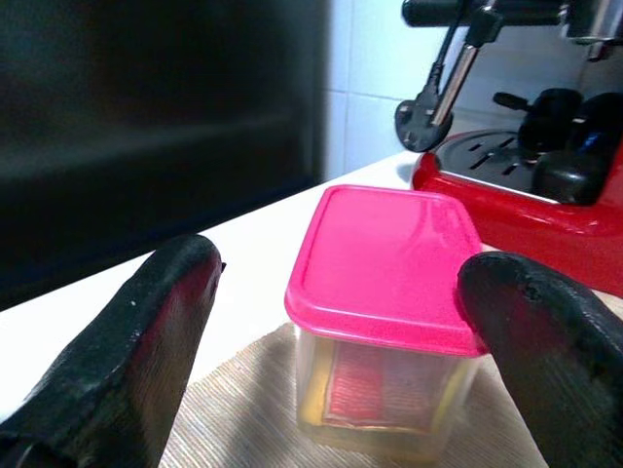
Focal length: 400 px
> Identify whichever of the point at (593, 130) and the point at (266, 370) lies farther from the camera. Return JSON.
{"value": "point at (593, 130)"}
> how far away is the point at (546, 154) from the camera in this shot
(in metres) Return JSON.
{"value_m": 0.257}
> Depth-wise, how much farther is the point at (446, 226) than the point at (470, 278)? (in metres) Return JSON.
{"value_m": 0.054}
